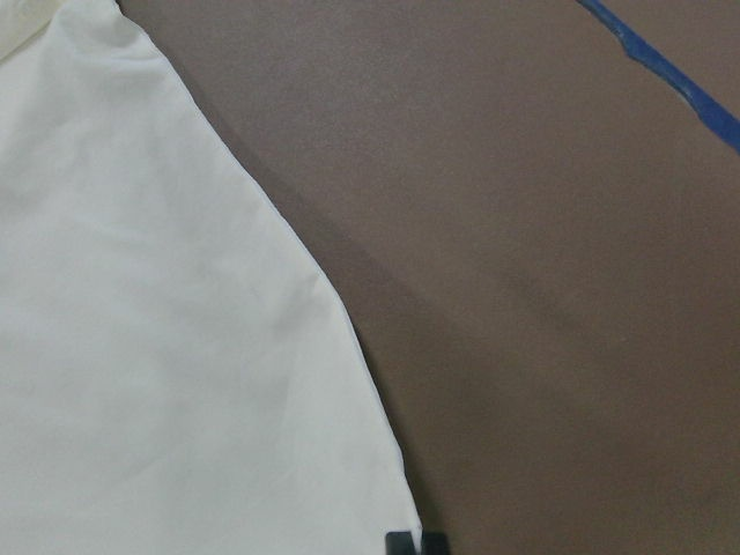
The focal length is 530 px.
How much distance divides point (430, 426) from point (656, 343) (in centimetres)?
9.1

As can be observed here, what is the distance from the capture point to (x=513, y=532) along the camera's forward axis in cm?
19.7

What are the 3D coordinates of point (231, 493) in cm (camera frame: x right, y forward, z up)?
(-5.7, 21.7, -8.8)

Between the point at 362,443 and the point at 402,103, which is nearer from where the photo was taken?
the point at 362,443

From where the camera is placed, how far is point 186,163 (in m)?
0.254

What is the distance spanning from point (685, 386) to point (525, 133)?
0.117 meters

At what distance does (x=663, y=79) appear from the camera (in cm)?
22.2

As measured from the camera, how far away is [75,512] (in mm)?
227

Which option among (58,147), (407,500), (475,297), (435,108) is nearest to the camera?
(407,500)

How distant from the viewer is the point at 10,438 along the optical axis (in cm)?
24.0

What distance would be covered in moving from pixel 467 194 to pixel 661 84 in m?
0.092

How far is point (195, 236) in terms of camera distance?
24.5cm

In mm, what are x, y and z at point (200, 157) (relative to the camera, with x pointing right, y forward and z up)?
(-81, 252, 56)

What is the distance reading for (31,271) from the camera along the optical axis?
257 mm

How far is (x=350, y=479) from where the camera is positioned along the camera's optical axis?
20.6 cm

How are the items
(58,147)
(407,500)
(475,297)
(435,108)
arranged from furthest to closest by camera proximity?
(58,147) > (435,108) > (475,297) > (407,500)

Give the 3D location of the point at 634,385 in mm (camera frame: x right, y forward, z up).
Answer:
(98, 200, -41)

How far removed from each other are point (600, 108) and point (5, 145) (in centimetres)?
28.9

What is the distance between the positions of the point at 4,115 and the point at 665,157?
0.319 metres

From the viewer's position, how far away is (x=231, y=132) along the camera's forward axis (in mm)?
256

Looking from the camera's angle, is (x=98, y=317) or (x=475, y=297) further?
(x=98, y=317)

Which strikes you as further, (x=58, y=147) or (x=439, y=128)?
(x=58, y=147)

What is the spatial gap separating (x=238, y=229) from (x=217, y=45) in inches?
3.91
